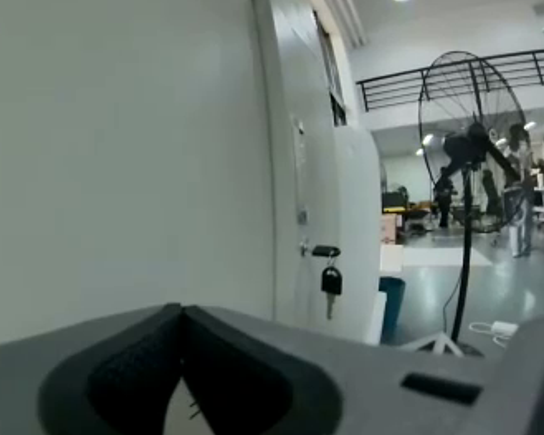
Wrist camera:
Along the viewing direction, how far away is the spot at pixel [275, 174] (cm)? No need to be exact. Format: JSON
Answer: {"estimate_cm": 24}
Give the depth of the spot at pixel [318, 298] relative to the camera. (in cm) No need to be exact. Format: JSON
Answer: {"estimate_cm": 34}
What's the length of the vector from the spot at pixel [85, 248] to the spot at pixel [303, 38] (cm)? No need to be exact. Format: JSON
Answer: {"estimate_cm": 46}
